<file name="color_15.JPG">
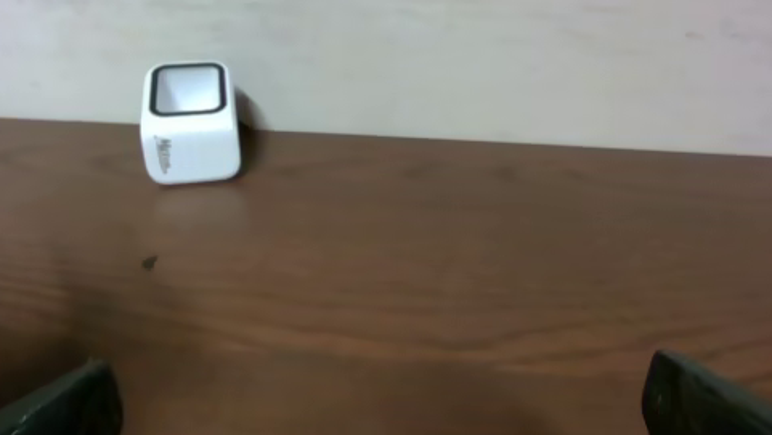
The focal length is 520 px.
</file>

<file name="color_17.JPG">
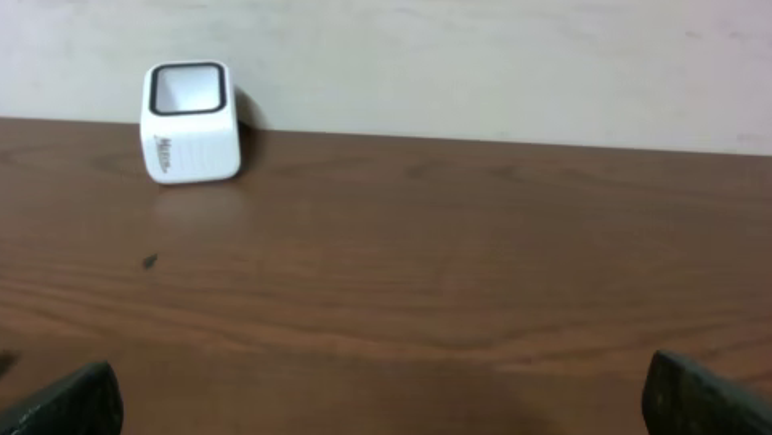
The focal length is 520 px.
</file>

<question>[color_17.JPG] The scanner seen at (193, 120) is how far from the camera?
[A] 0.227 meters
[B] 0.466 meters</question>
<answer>B</answer>
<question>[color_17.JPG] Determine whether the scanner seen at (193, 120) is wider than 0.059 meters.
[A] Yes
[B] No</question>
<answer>A</answer>
